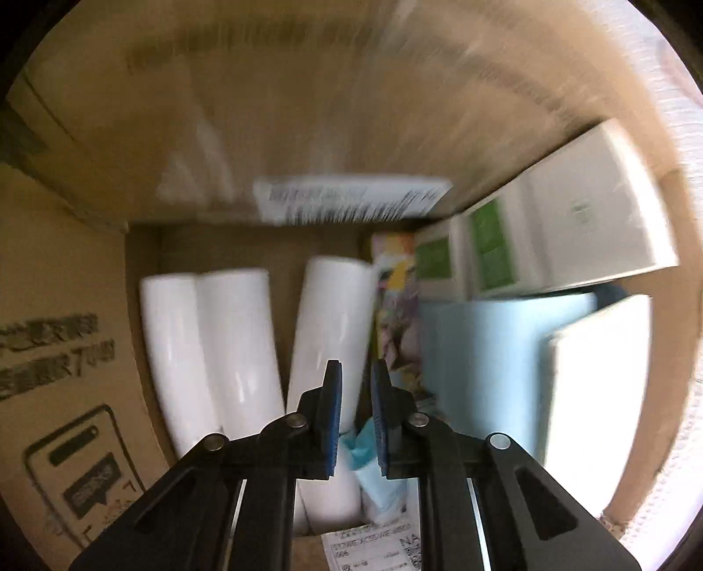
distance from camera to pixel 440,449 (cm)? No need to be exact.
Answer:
6 centimetres, roughly.
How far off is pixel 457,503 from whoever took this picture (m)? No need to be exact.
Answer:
I'd estimate 0.04 metres.
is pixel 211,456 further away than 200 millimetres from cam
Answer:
No.
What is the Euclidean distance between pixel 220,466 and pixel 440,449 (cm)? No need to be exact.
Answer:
Best guess: 6 centimetres.
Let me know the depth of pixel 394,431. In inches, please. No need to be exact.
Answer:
The depth is 3 inches.
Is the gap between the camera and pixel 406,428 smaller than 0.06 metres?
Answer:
No.
